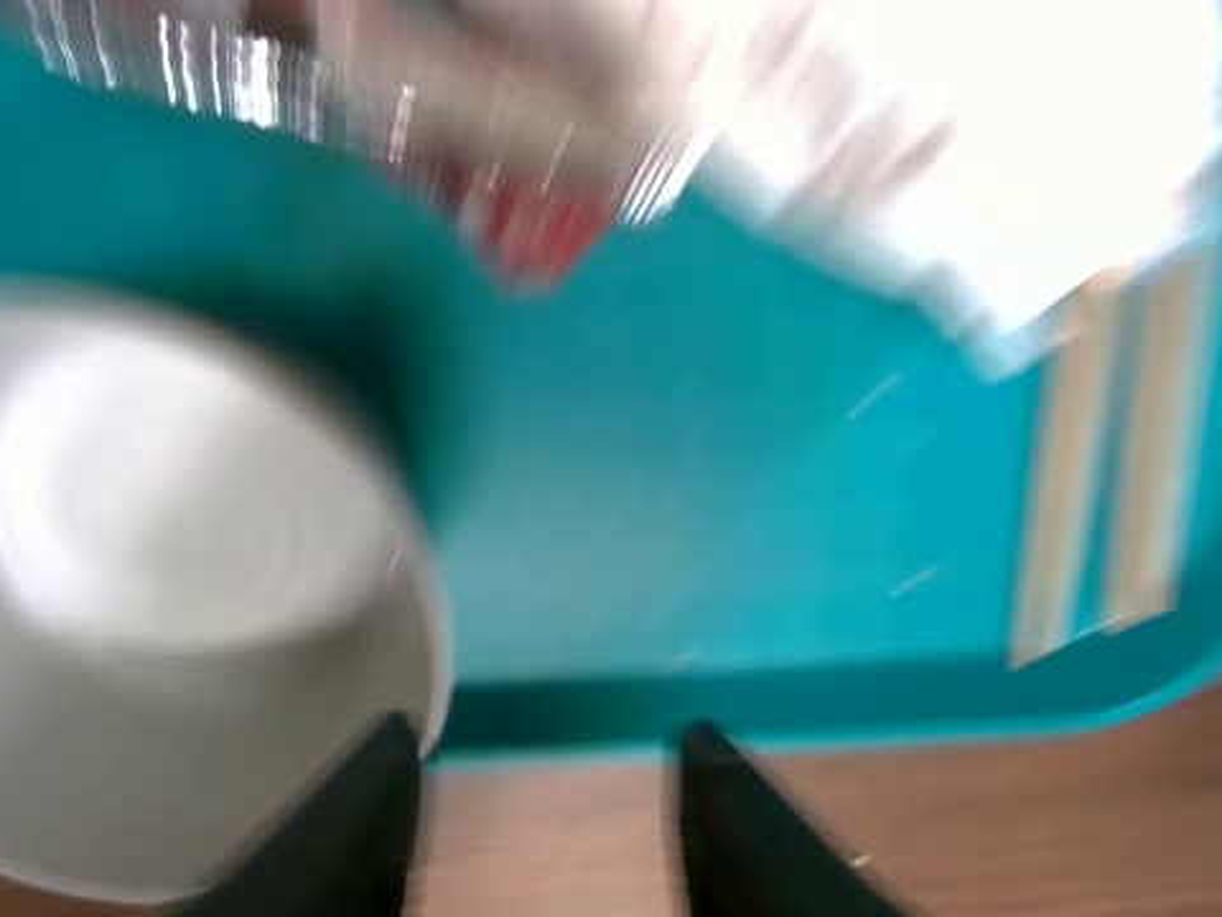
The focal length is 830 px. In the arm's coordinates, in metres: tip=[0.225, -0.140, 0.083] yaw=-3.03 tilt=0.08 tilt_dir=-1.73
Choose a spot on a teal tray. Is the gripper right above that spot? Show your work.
Teal tray: pixel (716, 457)
Going straight down, the gripper lands at: (540, 461)
Offset right in the image ≈ 0.038 m
Offset up in the image ≈ 0.001 m
Image right, in the arm's axes = (cos(yaw), sin(yaw)) = (cos(-3.03), sin(-3.03)) = (-0.994, -0.111)
Image up, in the arm's axes = (-sin(yaw), cos(yaw)) = (0.111, -0.994)
Move = offset right × image right + offset up × image up = 0.038 × (-0.994, -0.111) + 0.001 × (0.111, -0.994) = (-0.038, -0.005) m
Goal = tip + move = (0.225, -0.140) + (-0.038, -0.005) = (0.187, -0.145) m
Length of the move = √((-0.038)² + (-0.005)²) = 0.038 m
Lined up (within 0.02 m)? 0.038 ≥ 0.02, so no
